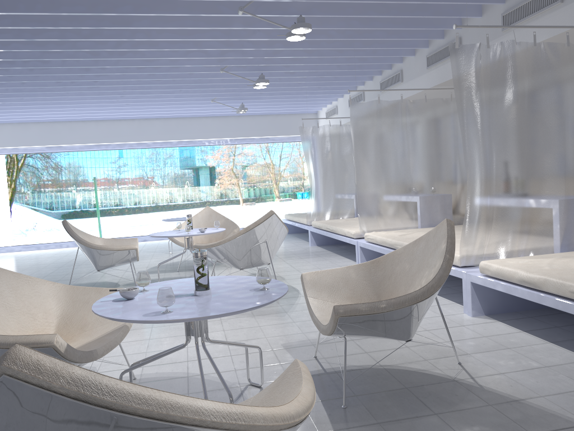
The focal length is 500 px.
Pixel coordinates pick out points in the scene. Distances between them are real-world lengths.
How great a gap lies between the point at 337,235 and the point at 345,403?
421 centimetres

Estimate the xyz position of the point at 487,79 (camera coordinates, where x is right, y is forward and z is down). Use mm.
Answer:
(1377, 3415, -934)

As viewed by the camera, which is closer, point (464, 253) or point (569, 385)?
point (569, 385)

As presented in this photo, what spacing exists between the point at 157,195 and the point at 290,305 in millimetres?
8335

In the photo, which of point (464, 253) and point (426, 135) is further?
point (426, 135)

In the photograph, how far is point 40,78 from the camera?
6217 mm

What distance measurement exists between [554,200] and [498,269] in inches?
34.1

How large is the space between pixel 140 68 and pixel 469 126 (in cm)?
425

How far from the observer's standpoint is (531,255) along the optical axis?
356cm

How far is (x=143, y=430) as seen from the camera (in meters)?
0.84

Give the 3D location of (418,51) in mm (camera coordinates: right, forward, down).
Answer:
(1588, 6005, -1981)

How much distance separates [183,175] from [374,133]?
711cm

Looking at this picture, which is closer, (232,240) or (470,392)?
(470,392)

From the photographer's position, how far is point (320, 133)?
7734 millimetres

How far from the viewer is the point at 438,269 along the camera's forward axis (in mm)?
2248

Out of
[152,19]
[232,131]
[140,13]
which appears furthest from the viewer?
[232,131]

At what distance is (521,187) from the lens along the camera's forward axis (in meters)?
3.47

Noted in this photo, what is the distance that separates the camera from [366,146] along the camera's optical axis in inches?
219

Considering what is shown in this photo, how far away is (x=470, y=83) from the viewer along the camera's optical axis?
133 inches

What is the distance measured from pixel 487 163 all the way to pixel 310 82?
4657 millimetres

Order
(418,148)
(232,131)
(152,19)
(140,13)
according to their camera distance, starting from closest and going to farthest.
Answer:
(140,13) < (152,19) < (418,148) < (232,131)

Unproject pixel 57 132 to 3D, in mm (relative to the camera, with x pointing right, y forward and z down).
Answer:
(-4411, 9552, -1589)

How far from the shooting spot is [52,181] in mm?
11232
